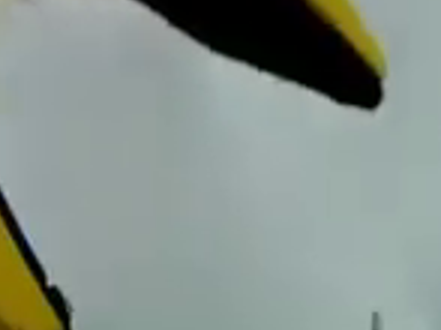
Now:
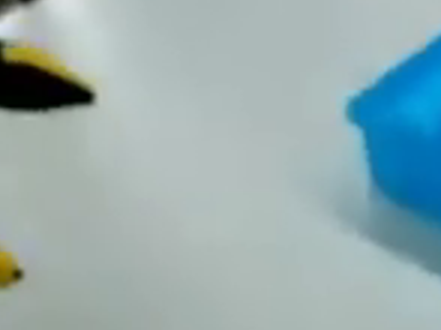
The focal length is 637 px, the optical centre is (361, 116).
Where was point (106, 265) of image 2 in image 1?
[189, 319]
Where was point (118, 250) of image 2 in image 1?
[206, 305]
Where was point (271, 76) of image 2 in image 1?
[416, 139]
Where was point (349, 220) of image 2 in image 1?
out of view
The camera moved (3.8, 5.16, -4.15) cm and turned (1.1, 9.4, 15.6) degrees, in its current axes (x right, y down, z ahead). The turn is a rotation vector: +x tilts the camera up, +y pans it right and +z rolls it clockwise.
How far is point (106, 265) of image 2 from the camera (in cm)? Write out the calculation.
Match in image 1: (189, 319)
Lens distortion: too large to triangulate
Depth ≈ 32.3 cm
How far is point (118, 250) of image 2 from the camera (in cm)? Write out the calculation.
Match in image 1: (206, 305)
Lens distortion: too large to triangulate
Depth ≈ 33.3 cm
